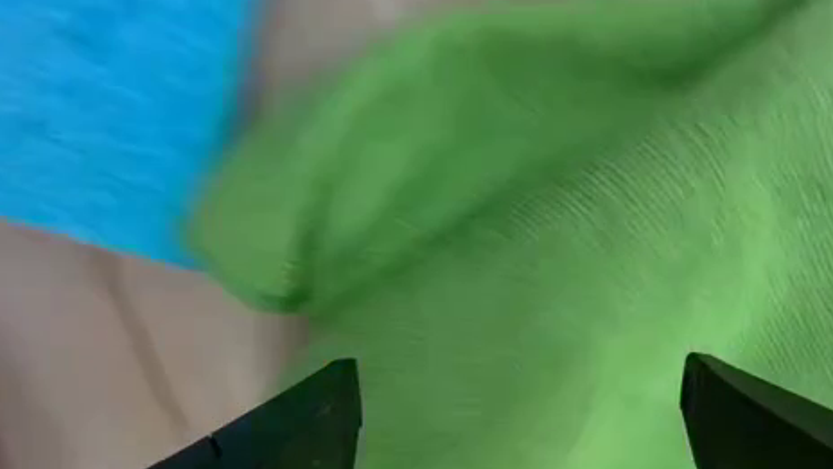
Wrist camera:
Q1. What's the lateral misalignment of the blue sponge near (105, 51) relative to the jaws?
A1. Just about 10 cm to the left.

Q2. how far forward must the claw go to be level with the blue sponge near (105, 51)
A2. The blue sponge near (105, 51) is 5 cm ahead.

Q3. In the camera's picture, would you move the gripper up or down to point at the blue sponge near (105, 51)?
A3. Up, in the image.

